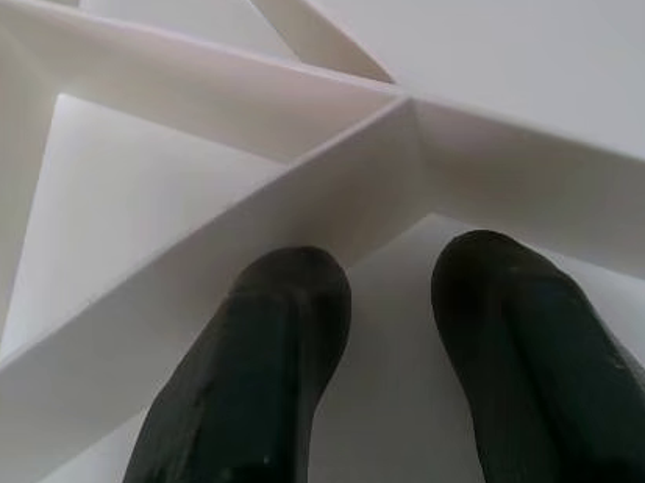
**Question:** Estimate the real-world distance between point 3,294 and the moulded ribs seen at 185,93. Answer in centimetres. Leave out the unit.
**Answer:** 5.1

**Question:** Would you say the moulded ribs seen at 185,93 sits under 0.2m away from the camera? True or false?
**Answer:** True.

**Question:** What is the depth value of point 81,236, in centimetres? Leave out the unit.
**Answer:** 12.5

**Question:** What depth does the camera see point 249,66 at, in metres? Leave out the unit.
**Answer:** 0.105

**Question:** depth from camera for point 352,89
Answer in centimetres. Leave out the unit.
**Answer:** 9.7

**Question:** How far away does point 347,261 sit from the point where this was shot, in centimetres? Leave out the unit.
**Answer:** 10.7

